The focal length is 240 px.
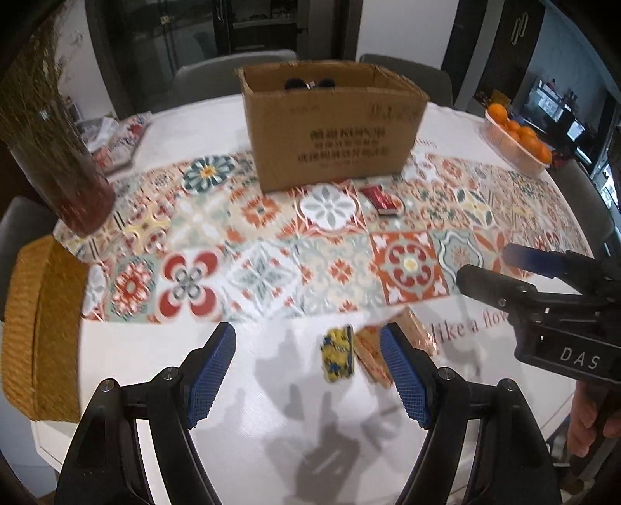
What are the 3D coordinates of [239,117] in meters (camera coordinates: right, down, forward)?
(-0.153, -0.327, 0.447)

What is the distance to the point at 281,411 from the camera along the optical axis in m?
0.21

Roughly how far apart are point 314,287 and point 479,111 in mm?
2893

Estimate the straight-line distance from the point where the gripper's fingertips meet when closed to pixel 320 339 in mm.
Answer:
123

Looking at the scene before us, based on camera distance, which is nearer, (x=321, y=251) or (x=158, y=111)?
(x=321, y=251)

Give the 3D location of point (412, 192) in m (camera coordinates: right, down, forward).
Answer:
(0.169, -0.116, 0.348)

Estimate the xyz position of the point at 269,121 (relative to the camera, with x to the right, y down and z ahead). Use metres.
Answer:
(-0.042, -0.156, 0.226)

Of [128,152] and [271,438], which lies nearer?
[271,438]

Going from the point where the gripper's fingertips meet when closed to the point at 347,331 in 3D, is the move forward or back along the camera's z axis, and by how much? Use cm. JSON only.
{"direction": "forward", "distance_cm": 9.9}

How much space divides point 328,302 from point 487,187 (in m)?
0.43

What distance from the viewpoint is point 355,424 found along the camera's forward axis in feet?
0.66

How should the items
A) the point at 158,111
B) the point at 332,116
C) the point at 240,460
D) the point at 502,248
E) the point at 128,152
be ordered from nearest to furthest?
the point at 240,460
the point at 332,116
the point at 502,248
the point at 128,152
the point at 158,111

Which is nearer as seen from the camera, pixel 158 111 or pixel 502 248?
pixel 502 248

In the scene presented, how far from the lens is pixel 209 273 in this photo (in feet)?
0.90

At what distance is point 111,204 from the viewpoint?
1.050ft

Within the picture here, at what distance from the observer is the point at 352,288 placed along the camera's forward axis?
271 mm

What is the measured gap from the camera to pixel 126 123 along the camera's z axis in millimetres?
378

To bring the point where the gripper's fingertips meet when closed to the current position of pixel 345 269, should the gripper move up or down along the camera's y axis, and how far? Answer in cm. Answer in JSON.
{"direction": "up", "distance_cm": 2.9}

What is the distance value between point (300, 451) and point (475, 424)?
218 mm

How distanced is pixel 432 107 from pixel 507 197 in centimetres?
37.8

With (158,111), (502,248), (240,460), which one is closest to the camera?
(240,460)

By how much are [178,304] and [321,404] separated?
19.7 cm

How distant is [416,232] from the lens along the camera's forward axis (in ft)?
1.02

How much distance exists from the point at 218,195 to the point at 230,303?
171 millimetres

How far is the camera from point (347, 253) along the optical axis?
0.29m

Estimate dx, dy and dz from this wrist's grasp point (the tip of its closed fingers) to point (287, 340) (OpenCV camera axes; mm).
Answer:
(-22, 45, 112)

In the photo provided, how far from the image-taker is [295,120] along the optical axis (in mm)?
233
